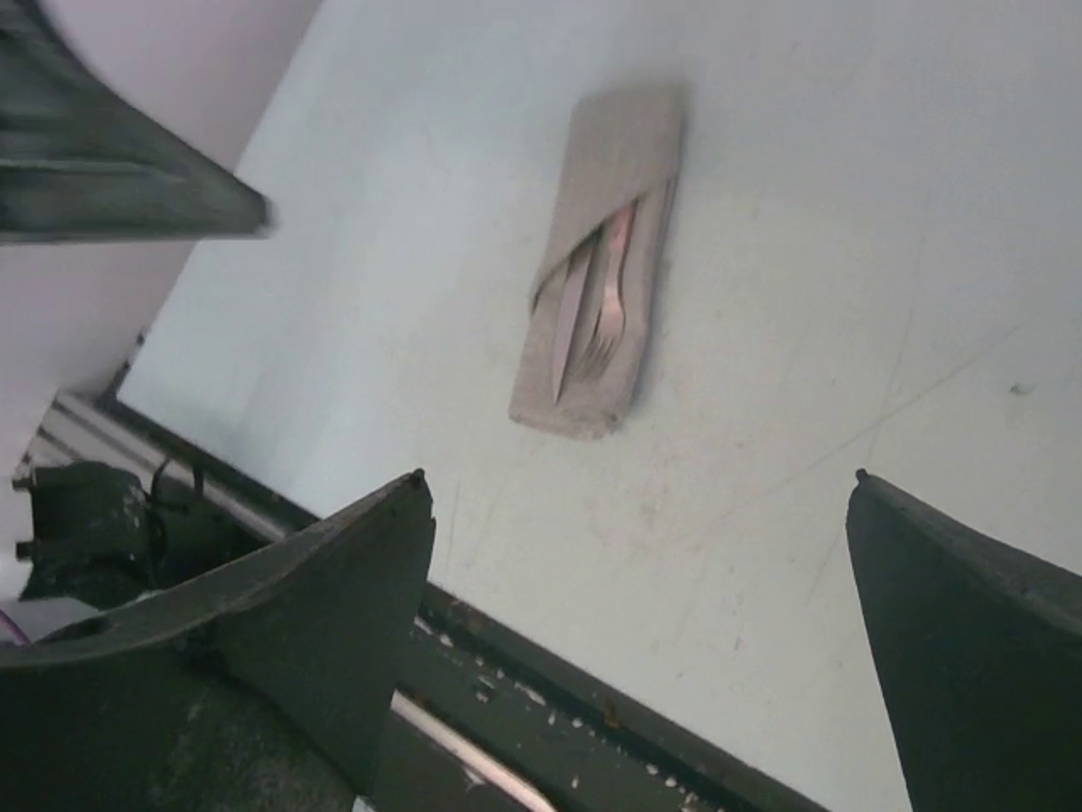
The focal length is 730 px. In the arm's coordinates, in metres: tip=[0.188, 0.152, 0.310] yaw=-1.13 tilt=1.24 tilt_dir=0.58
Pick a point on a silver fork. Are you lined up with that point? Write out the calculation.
Silver fork: pixel (606, 337)
Spot straight below the gripper: (836, 593)
Gap right in the image ≈ -0.135 m
Gap up in the image ≈ 0.169 m
Image right, in the arm's axes = (cos(yaw), sin(yaw)) = (cos(-1.13), sin(-1.13)) = (0.427, -0.904)
Image up, in the arm's axes = (-sin(yaw), cos(yaw)) = (0.904, 0.427)
Move = gap right × image right + gap up × image up = -0.135 × (0.427, -0.904) + 0.169 × (0.904, 0.427) = (0.095, 0.194) m
New position = tip + move = (0.188, 0.152) + (0.095, 0.194) = (0.283, 0.346) m
Length of the move = √(0.095² + 0.194²) = 0.216 m
Lined up (within 0.02 m)? 0.216 ≥ 0.02, so no
